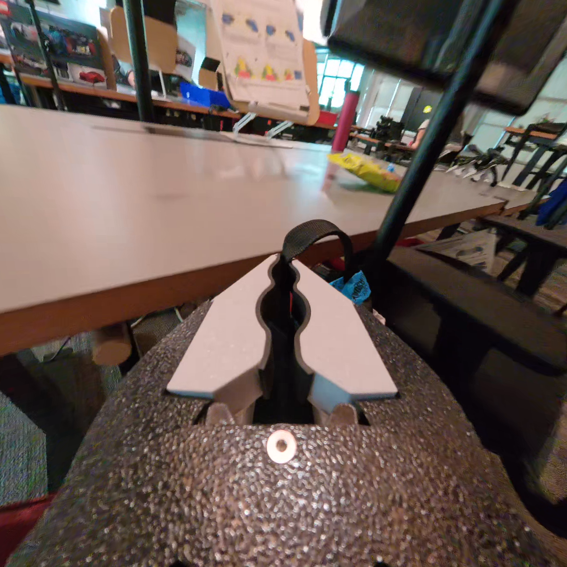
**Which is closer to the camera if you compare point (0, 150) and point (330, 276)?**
point (330, 276)

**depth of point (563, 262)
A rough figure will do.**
109 inches

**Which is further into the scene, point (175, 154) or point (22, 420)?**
point (22, 420)

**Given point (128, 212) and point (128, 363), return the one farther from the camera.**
point (128, 363)

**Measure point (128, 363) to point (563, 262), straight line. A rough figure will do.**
168 inches

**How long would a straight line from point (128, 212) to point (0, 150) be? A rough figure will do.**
10 inches

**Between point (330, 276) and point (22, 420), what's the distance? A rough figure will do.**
40 inches

